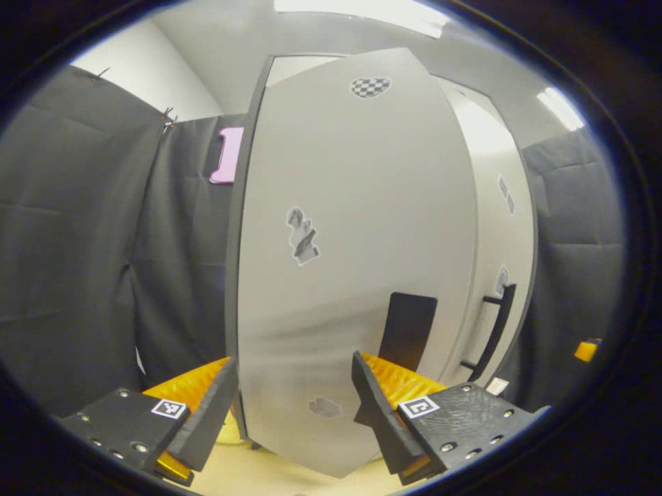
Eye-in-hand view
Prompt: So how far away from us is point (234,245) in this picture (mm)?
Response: That's 281 mm.

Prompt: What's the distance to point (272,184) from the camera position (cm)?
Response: The depth is 26 cm.

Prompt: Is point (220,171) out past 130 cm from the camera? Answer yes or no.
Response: No.

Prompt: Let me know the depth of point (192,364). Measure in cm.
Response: Maybe 70 cm.

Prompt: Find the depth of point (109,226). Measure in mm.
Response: Point (109,226) sits about 517 mm away.

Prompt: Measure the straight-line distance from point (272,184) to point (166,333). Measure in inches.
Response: About 35 in.

